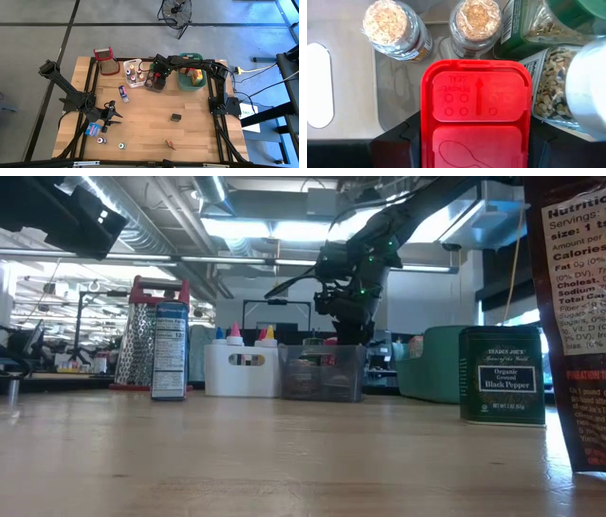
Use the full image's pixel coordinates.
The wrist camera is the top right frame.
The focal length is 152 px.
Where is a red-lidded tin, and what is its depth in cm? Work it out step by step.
Pixel: (476, 107)
Opposite edges: (421, 113), (530, 113)
Size in pixels = 530 - 421 = 109 px
Physical size ≈ 4.8 cm
Distance from the camera = focal length * physical size / size in pixels = 152 * 4.8 / 109 = 6.7 cm
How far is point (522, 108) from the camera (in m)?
0.07
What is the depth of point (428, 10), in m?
0.16
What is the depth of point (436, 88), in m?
0.06
